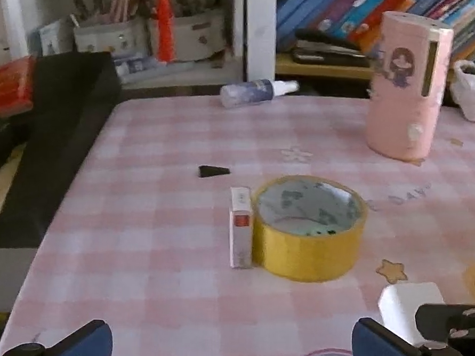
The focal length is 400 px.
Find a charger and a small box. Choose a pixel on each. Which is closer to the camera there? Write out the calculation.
Charger: at (405, 308), depth ~ 24.0 cm
Small box: at (240, 226), depth ~ 27.9 cm
Comparison: 24.0 < 27.9
Closer: charger
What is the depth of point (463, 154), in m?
0.45
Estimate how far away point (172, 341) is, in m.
0.25
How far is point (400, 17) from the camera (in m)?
0.35
